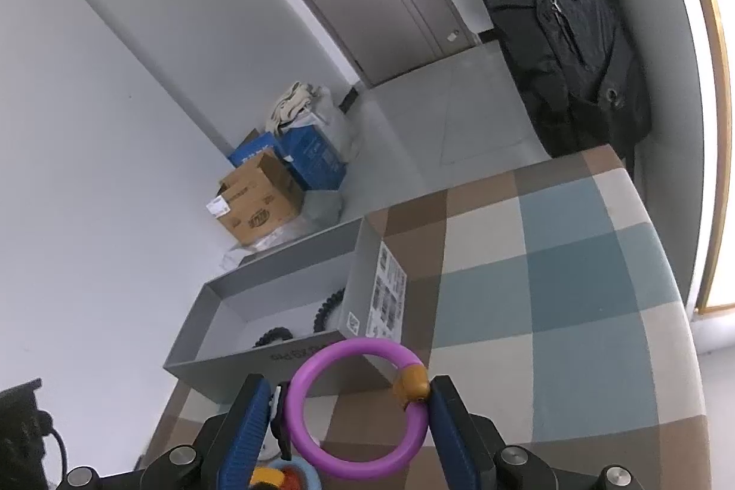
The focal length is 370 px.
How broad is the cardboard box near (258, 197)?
0.293 m
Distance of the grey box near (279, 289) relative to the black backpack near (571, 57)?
0.388 m
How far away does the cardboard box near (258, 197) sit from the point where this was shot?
1.165 m
